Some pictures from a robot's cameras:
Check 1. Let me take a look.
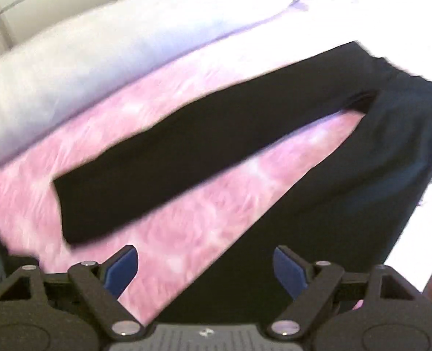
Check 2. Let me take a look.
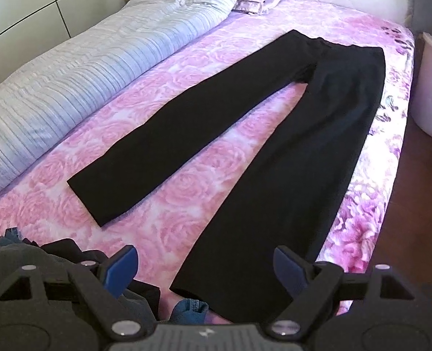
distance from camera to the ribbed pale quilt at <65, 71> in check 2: 75 cm
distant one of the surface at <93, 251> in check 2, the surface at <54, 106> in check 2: The surface at <54, 106> in check 2
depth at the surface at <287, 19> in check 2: 105 cm
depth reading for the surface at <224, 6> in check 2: 102 cm
